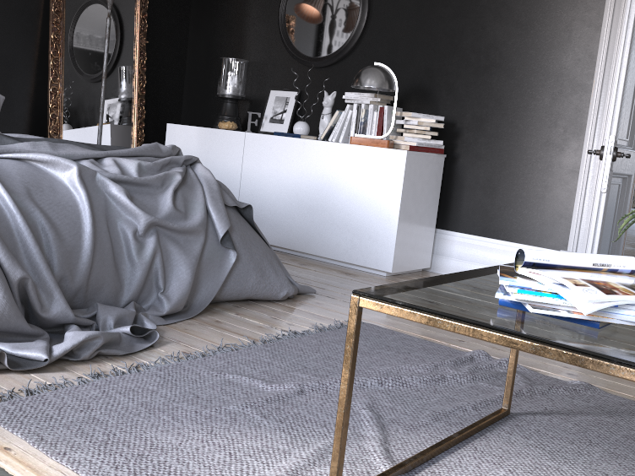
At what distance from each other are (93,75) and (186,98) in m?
1.15

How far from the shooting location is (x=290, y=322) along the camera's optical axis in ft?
12.1

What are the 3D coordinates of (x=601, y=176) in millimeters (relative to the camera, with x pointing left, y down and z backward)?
(-1470, -318, -3933)

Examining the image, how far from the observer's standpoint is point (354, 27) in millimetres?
5989

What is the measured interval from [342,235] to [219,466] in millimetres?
3445

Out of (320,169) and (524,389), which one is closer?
(524,389)

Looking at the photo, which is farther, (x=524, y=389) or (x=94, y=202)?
(x=94, y=202)

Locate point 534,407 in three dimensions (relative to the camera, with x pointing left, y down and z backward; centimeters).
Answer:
(-81, 63, -284)

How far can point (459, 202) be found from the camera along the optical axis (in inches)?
218

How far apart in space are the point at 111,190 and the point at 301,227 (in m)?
2.37

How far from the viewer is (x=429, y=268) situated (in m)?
5.67

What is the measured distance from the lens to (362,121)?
5564 millimetres

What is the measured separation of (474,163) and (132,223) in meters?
2.89

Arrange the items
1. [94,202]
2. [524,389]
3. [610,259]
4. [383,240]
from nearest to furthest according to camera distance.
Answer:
[610,259] → [524,389] → [94,202] → [383,240]

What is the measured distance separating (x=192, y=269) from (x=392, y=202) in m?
1.96

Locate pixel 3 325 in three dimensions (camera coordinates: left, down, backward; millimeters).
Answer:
(1146, 319, -2700)

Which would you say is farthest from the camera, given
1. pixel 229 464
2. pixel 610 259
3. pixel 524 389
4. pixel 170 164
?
pixel 170 164

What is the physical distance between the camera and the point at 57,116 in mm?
5978

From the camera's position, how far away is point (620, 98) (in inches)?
153

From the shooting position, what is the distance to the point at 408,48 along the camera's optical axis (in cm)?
574

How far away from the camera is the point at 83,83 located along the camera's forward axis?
6.17 metres

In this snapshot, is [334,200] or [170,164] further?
[334,200]

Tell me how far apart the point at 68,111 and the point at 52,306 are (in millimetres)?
3608
